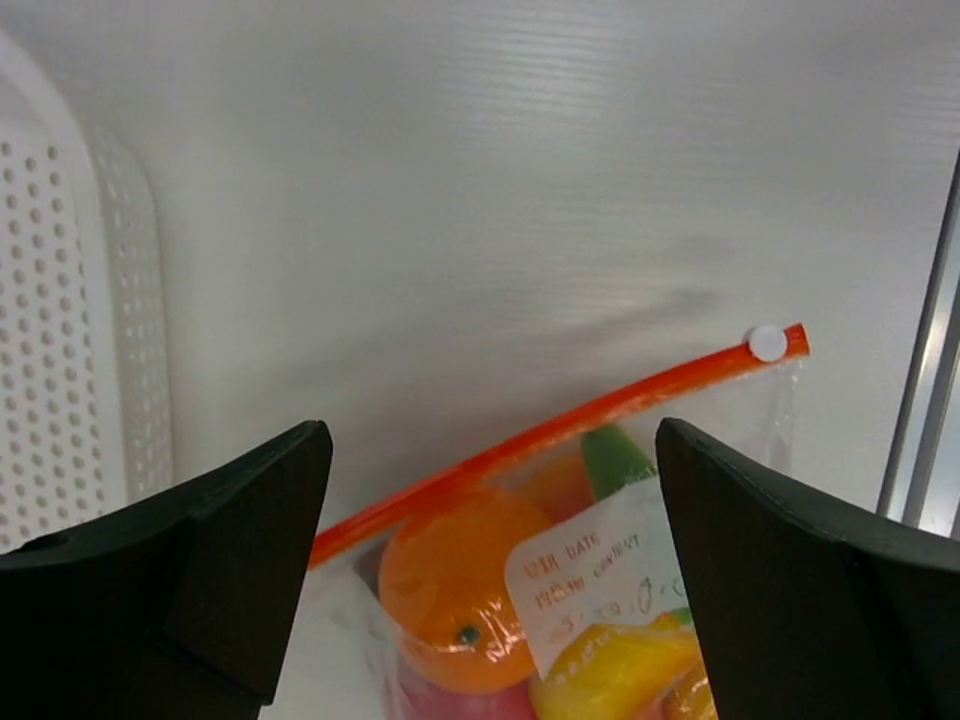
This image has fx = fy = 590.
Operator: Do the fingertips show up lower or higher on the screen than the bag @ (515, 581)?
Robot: Higher
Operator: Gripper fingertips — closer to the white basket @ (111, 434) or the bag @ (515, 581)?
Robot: The bag
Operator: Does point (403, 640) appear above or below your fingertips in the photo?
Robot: Below
